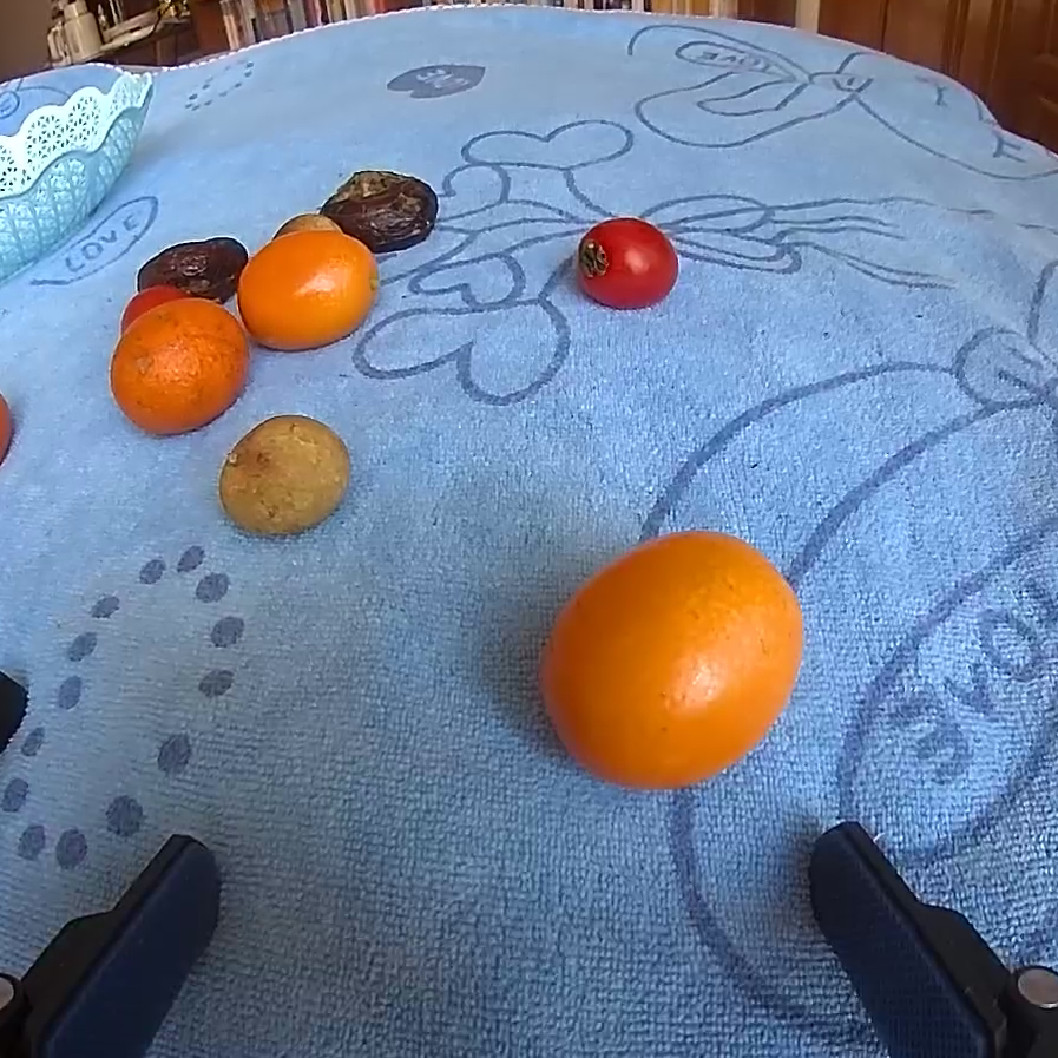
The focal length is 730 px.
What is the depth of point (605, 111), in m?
0.295
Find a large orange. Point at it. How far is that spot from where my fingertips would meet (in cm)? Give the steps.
Where the fingertips would meet: at (517, 832), depth ≈ 12.9 cm
Large orange: at (672, 658), depth ≈ 9.7 cm
Ahead = object depth - fingertip depth = 9.7 - 12.9 = -3.2 cm
Right of the fingertips ≈ 2.1 cm
Down from the fingertips ≈ -3.3 cm
Total distance = sqrt(ahead^2 + right^2 + down^2) = sqrt((-3.2)^2 + 2.1^2 + (-3.3)^2) = 5.1 cm
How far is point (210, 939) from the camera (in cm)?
10.1
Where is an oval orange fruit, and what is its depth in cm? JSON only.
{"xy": [306, 291], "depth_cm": 18.0}
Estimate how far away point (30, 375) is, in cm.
21.6
